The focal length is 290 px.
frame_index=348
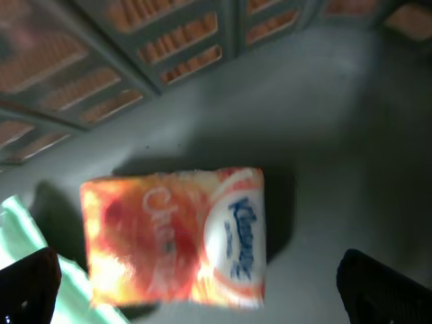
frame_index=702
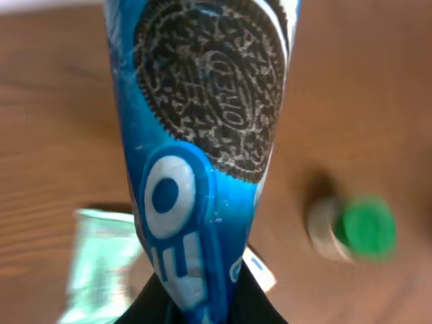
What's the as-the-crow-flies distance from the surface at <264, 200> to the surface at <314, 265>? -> 4.3 in.
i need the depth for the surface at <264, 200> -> 15.7 in.
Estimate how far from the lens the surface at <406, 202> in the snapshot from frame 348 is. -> 5.5 in.
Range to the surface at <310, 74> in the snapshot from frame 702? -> 18.1 in.
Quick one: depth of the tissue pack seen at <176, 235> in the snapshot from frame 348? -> 4.3 in.
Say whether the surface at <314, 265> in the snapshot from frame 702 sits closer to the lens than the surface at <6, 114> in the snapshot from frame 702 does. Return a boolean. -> False
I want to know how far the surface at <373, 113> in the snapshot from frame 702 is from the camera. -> 18.7 in.
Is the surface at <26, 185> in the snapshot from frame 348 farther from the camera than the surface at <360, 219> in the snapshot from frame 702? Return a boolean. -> False
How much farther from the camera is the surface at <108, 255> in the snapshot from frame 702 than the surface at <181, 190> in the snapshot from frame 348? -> 8.9 in.
